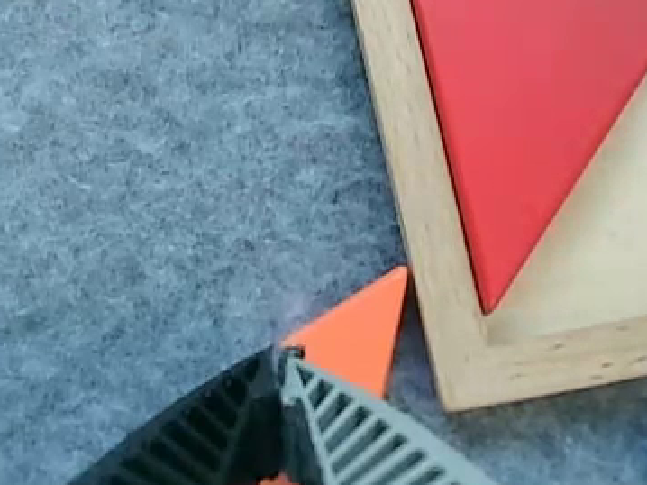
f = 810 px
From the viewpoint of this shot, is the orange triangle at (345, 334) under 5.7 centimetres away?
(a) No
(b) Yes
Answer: a
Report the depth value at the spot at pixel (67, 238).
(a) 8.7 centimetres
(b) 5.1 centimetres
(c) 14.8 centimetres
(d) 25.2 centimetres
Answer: c
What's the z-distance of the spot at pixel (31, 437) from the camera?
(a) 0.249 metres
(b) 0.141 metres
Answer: b
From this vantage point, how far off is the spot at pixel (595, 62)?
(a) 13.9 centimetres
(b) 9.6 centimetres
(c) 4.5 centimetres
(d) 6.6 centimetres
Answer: a
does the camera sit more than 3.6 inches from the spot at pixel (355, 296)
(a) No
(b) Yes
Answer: b
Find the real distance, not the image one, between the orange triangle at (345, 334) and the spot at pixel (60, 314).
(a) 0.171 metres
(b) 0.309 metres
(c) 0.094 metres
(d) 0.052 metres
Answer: d
